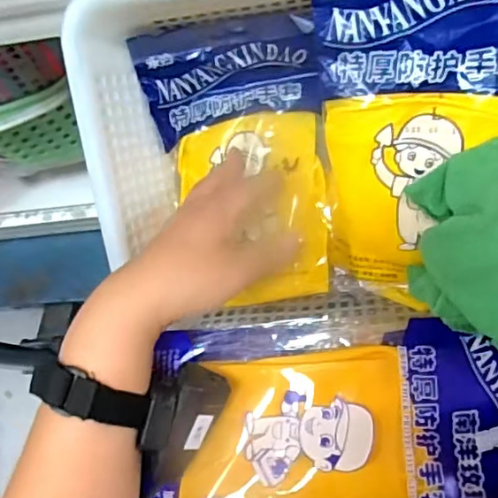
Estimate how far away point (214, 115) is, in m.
0.385
